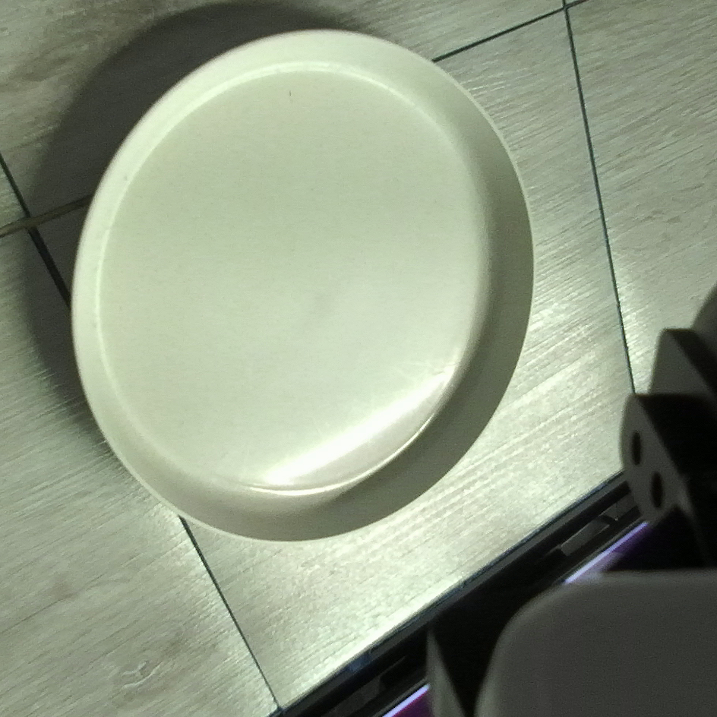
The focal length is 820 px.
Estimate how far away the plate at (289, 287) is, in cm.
39.8
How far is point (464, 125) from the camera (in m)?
0.432
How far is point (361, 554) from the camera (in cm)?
48.5
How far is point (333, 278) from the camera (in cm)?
42.4
